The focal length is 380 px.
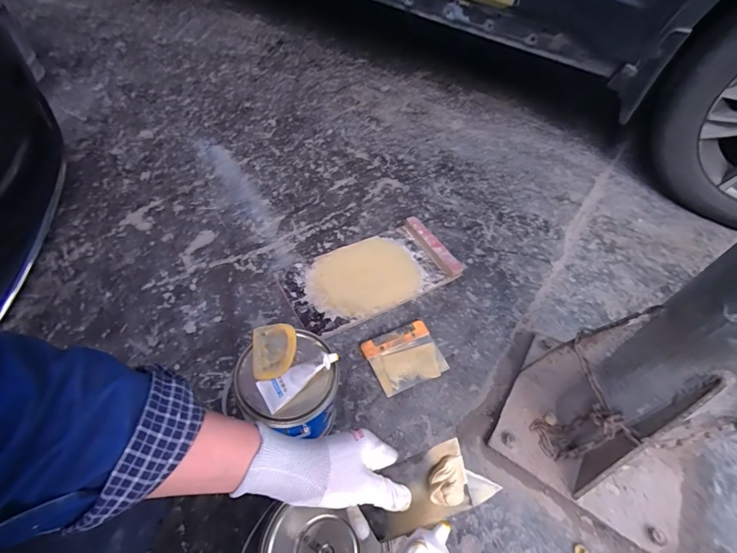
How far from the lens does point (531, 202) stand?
1.16 metres

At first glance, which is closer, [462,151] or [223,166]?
[223,166]

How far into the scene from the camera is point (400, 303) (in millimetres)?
873

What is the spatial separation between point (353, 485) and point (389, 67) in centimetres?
178.6

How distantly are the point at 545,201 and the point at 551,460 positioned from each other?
77.9 centimetres

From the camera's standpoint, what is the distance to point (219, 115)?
130.7 centimetres

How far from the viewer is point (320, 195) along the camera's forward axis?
1.09 m

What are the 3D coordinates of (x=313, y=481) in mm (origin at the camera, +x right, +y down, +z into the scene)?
(-48, 179, 333)

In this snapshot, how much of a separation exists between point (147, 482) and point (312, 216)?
81.6cm

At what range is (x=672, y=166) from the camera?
116.0cm

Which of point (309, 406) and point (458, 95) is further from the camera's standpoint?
point (458, 95)

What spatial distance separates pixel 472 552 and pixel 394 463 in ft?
1.21

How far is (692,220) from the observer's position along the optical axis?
1.19m

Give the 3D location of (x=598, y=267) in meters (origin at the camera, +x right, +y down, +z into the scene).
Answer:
(0.620, -0.025, 1.026)

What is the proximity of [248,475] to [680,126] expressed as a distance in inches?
54.74

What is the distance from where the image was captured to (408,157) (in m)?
1.27

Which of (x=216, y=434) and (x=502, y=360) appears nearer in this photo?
(x=216, y=434)

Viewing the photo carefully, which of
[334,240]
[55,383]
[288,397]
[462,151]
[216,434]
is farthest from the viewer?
[462,151]

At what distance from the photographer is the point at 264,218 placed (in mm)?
1011

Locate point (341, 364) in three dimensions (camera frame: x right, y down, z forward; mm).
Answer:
(-54, 179, 774)

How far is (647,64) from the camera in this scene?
3.428 ft

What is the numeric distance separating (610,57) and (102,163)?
1.48 m

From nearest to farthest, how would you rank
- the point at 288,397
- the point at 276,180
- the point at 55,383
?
the point at 55,383 < the point at 288,397 < the point at 276,180
